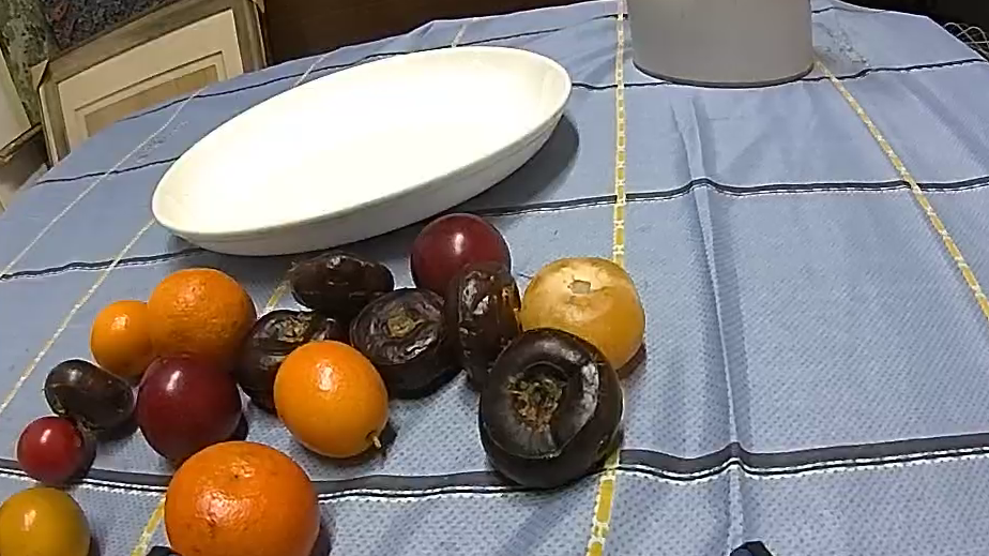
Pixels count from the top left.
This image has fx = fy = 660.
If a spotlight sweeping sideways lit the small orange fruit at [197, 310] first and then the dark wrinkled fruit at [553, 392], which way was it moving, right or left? right
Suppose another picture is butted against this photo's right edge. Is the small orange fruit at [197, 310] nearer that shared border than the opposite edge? no
